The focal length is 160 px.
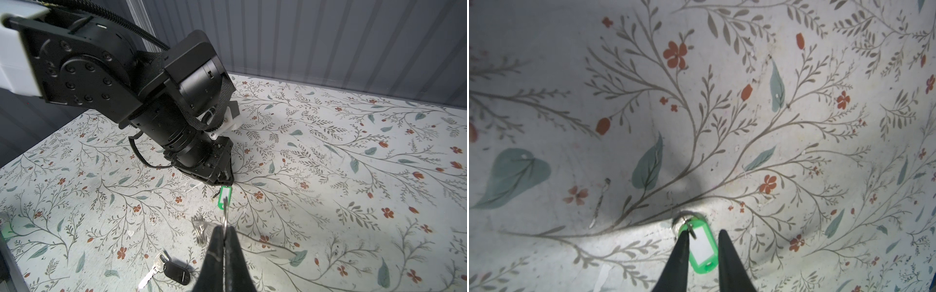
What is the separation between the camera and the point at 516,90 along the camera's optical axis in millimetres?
70

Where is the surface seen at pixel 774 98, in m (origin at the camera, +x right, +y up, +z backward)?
(0.049, 0.031, -0.113)

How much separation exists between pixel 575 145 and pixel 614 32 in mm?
54

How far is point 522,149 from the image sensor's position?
75mm

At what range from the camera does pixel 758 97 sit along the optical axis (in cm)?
10.9

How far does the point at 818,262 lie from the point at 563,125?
0.817 feet

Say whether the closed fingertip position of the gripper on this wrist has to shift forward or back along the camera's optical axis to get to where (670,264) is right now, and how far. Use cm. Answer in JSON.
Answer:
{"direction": "back", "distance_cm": 2.5}

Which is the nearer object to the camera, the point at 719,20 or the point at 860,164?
the point at 719,20

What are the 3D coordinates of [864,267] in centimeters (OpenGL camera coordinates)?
(21.4, -15.0, -21.6)

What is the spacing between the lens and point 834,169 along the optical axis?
15.2 centimetres

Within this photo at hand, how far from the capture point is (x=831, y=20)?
11.4 centimetres

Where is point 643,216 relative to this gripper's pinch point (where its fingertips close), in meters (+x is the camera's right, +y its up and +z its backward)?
(-0.036, 0.010, -0.007)

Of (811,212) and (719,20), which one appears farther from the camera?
(811,212)

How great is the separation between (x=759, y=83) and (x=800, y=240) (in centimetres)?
14.5

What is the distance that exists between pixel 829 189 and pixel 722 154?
0.121 metres

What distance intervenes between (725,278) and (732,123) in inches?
3.00

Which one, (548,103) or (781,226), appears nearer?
(548,103)

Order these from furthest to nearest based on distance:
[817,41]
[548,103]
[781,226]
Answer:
1. [781,226]
2. [817,41]
3. [548,103]

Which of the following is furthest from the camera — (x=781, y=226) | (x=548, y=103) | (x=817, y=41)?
(x=781, y=226)

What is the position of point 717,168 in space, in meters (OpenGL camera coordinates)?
(0.010, -0.014, -0.111)

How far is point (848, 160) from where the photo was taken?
6.09 inches

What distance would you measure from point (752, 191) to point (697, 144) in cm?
5.7

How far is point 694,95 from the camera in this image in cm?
9.5

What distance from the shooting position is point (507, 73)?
0.224ft

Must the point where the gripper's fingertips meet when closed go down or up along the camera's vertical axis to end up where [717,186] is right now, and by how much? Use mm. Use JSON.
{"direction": "up", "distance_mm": 25}

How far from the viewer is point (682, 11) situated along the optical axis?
8.4 cm

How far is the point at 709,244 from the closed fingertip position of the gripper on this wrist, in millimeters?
31
